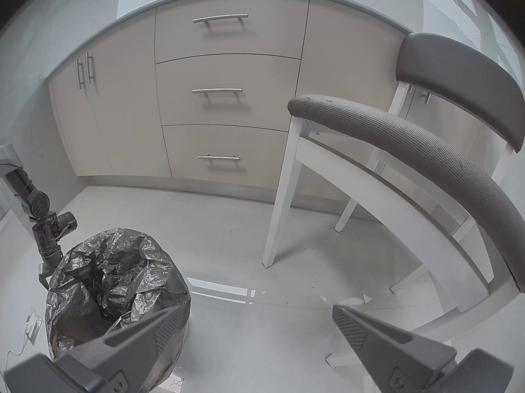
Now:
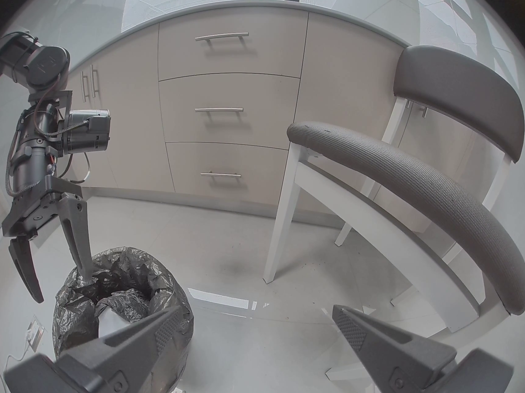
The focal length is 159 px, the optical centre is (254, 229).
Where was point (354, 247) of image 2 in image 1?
[354, 233]
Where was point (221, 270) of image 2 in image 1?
[219, 255]
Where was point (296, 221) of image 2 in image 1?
[295, 206]
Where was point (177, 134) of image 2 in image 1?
[174, 116]
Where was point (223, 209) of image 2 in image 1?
[221, 195]
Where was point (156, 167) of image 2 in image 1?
[153, 151]
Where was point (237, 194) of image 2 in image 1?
[236, 178]
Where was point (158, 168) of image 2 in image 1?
[154, 152]
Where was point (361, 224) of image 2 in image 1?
[366, 199]
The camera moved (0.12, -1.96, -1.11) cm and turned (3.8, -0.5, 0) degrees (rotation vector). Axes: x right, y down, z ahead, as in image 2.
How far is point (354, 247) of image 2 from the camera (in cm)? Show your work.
Same point in image 1: (354, 233)
Lens distortion: too large to triangulate
Estimated depth ≈ 64.7 cm
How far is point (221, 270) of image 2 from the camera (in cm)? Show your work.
Same point in image 1: (219, 255)
Lens distortion: small
Corrected for the turn = (219, 255) rotated by (-3.8, 0.5, 0) degrees = (220, 266)
Shift in y = 266 − 270 = -4 px, too small to triangulate
Estimated depth ≈ 52.3 cm
